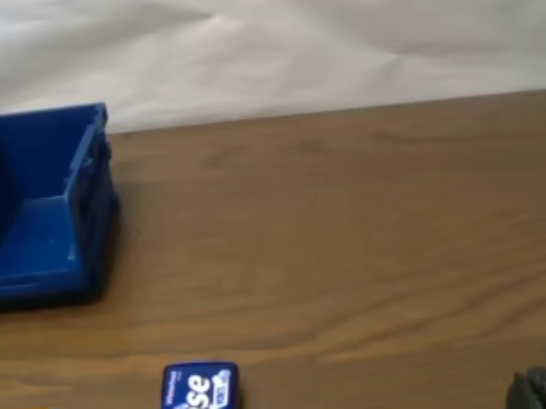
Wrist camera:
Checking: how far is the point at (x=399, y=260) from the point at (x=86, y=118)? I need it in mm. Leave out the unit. 267
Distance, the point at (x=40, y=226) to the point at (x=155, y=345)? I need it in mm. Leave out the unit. 175
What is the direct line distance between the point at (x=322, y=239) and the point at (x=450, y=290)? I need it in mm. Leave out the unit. 98
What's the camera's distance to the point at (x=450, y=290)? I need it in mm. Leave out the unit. 377
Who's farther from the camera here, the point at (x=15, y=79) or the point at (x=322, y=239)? point at (x=15, y=79)
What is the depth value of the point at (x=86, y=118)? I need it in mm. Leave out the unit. 463
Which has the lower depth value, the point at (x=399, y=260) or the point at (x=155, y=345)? point at (x=155, y=345)
